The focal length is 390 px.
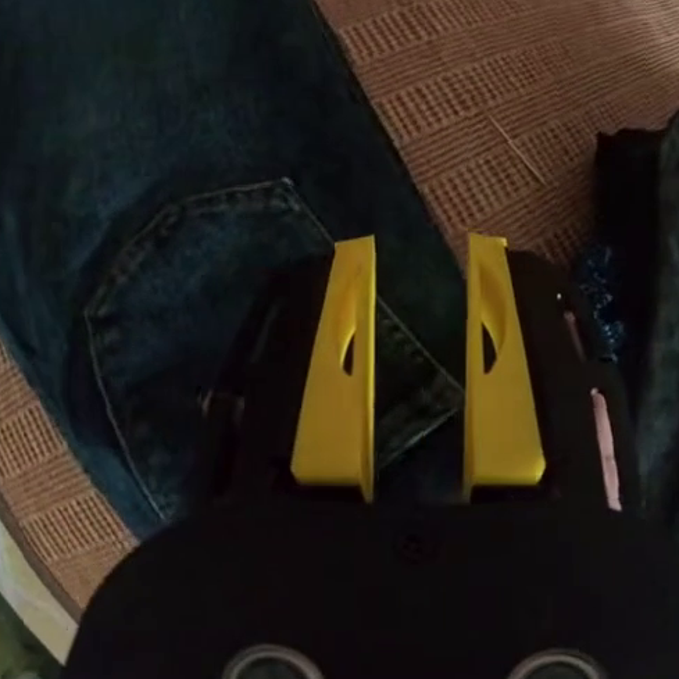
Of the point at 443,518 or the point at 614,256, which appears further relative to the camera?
the point at 614,256

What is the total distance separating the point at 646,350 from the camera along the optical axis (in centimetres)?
16.2

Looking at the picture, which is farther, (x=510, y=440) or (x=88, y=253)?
(x=88, y=253)

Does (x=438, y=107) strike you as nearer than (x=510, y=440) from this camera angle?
No

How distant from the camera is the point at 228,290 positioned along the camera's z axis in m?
0.19

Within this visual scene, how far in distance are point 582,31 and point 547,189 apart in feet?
0.57

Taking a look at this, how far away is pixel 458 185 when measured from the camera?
0.21 metres

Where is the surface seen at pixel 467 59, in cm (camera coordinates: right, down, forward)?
(8.1, -19.0, 21.3)

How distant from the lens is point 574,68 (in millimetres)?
218

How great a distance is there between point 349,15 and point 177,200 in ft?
0.55

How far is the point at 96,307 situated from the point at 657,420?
293 mm

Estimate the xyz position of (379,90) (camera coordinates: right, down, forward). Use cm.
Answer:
(1.9, -15.1, 20.9)

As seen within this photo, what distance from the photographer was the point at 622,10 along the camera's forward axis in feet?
0.72

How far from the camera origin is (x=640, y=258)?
0.17 meters

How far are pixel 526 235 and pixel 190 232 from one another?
192 millimetres

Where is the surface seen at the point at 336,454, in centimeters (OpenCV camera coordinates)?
(-0.1, 2.1, 7.1)

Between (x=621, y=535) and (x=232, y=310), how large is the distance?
0.17 metres

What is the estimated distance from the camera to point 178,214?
0.19m

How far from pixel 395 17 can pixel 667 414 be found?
0.30 metres

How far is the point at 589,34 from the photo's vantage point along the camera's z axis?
0.719 feet

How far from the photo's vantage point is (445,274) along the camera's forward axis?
194 millimetres
